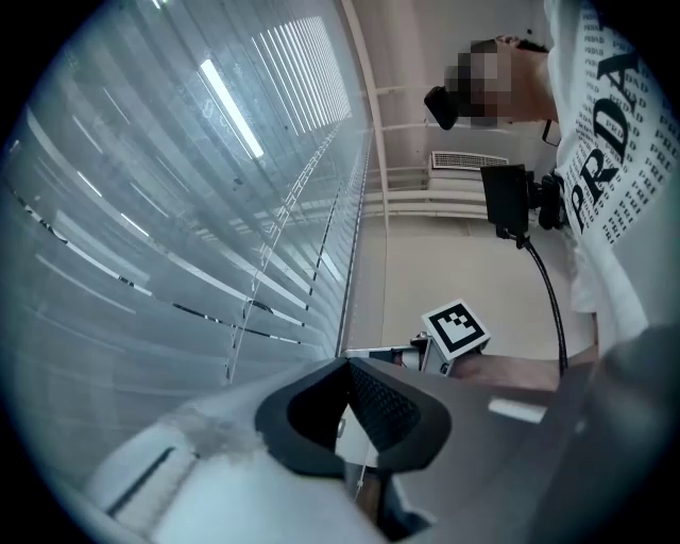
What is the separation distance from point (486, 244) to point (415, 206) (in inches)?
47.33

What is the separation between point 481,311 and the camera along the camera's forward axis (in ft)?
4.800

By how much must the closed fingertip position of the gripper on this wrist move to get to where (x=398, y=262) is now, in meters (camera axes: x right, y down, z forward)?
(0.726, -0.182, 1.914)

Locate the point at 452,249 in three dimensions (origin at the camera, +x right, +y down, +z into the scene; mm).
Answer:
(1501, -326, 1944)

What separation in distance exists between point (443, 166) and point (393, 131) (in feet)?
2.668

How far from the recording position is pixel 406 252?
208.7cm

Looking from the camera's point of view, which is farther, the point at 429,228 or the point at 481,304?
the point at 429,228

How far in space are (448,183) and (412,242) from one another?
3.026 feet

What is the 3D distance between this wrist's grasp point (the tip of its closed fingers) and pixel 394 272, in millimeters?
1970

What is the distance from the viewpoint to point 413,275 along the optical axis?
6.189ft

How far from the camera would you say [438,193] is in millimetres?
1691

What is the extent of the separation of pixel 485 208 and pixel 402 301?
5.564ft

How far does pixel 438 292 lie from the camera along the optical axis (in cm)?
170.4

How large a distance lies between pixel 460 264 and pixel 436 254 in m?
0.345

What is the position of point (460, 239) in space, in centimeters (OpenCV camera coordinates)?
(169.5, -47.9, 198.2)

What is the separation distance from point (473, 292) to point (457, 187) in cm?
131.8

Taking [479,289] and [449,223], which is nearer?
[479,289]

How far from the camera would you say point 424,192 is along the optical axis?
5.685 feet

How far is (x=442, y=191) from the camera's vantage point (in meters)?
1.675

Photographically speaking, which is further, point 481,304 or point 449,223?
point 449,223

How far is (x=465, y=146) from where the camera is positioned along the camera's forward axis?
1.528 meters

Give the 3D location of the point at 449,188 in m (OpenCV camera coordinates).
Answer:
(1.350, -1.064, 1.664)

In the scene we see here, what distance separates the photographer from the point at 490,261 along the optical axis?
5.592 feet

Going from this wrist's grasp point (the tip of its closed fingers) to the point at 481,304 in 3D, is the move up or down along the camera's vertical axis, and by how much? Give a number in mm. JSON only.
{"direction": "down", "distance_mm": 314}
